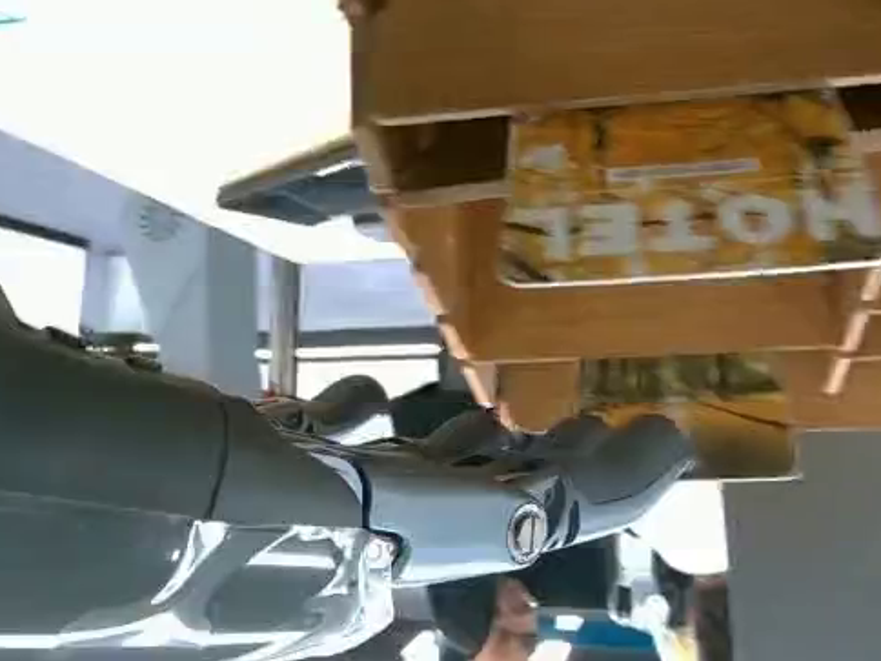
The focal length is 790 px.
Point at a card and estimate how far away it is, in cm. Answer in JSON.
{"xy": [714, 190], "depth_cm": 12.1}
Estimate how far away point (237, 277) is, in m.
1.548
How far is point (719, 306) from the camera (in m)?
0.218
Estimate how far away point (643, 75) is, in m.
0.135
